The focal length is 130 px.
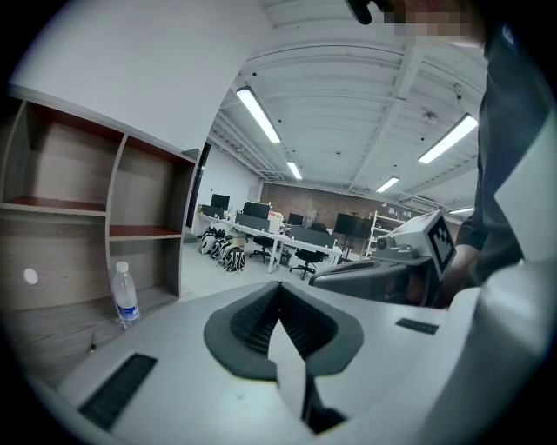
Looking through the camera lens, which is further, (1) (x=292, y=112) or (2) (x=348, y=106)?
(1) (x=292, y=112)

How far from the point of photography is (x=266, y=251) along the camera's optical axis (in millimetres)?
3487

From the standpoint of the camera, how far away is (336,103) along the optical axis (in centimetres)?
142.6

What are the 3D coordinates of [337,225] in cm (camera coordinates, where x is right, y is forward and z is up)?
(204.6, 447.0, -23.9)

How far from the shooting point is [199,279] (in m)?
1.659

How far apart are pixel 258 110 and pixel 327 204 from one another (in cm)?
387.1

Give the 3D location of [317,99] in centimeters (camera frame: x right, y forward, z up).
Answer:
(53.0, 144.8, 170.8)

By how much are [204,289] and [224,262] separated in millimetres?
774

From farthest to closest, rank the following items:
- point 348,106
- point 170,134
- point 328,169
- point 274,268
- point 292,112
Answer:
point 328,169 > point 274,268 > point 292,112 > point 348,106 > point 170,134

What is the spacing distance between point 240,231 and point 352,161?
3.293 m

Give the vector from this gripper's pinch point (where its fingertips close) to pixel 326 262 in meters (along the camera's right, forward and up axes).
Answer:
(1.513, 3.910, -1.356)

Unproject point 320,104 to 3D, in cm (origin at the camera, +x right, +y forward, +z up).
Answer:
(60.0, 152.9, 169.2)

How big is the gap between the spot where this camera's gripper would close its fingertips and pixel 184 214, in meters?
0.503

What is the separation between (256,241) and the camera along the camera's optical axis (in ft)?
10.133

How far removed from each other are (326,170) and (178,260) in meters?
4.160

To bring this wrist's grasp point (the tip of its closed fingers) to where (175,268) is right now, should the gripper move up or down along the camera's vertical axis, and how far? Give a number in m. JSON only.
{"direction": "down", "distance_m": 0.156}

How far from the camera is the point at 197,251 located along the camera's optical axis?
2.551 m

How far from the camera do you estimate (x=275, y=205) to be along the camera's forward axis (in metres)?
5.125

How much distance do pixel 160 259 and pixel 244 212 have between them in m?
2.409

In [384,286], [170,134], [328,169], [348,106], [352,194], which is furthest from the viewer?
[352,194]

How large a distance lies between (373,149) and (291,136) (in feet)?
5.468

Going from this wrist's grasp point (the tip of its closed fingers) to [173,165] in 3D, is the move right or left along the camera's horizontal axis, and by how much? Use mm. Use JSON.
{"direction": "left", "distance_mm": 439}

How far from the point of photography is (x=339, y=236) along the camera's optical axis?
4.475m

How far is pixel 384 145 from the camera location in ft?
6.221

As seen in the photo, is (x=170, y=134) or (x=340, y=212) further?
(x=340, y=212)

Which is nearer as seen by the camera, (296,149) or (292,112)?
(292,112)

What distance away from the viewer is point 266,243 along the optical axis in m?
2.996
